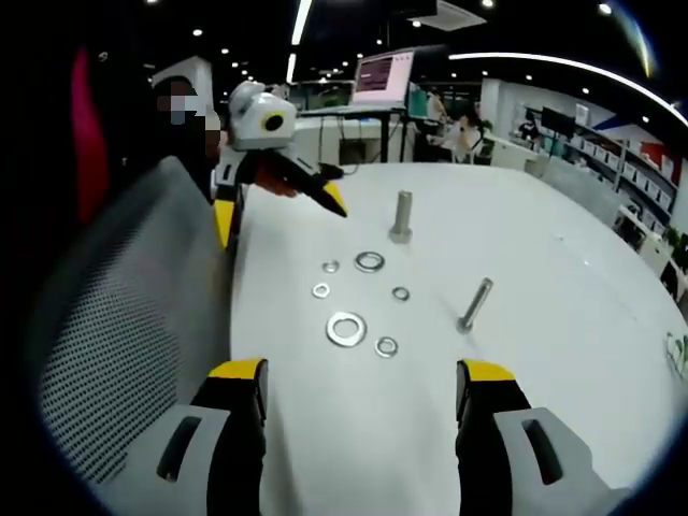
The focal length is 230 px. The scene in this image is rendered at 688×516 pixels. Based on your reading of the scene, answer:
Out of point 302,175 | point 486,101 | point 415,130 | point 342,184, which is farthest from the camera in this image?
point 486,101

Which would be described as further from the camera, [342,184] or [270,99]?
[342,184]

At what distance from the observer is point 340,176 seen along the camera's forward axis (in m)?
0.50

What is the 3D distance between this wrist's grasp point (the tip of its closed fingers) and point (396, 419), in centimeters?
5.5

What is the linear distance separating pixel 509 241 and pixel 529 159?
3.45 meters

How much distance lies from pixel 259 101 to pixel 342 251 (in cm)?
19.9

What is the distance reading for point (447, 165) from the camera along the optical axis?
2.235 feet

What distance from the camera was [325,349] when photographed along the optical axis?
0.18 m

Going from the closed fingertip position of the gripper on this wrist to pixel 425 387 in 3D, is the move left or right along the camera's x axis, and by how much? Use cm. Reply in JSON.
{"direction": "right", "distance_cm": 5.2}

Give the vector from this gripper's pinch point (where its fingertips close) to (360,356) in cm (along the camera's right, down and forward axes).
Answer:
(0.3, 1.3, 4.8)

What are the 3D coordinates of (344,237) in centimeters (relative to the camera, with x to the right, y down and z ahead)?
(-1.0, -3.6, 31.0)

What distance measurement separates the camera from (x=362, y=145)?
2050 mm

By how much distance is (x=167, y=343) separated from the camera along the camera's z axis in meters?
0.13

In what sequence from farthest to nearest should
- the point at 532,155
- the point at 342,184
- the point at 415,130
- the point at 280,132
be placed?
the point at 532,155 → the point at 415,130 → the point at 342,184 → the point at 280,132

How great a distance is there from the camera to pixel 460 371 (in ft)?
0.31

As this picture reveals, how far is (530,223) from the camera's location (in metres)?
0.38

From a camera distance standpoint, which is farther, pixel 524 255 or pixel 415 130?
pixel 415 130

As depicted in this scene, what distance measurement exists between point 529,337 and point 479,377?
15.9 centimetres

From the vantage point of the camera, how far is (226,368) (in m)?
0.09

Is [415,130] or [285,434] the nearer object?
[285,434]

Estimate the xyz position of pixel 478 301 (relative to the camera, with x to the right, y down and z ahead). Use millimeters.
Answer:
(105, 31, 165)

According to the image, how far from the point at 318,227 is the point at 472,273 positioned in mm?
221

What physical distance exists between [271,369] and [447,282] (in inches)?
7.87

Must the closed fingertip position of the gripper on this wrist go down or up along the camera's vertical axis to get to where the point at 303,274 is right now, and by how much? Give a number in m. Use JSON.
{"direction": "up", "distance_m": 0.049}

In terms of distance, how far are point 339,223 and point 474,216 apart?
25.0cm

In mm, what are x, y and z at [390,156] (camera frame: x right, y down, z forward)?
(377, -1028, 2004)

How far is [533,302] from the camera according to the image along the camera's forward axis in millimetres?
208
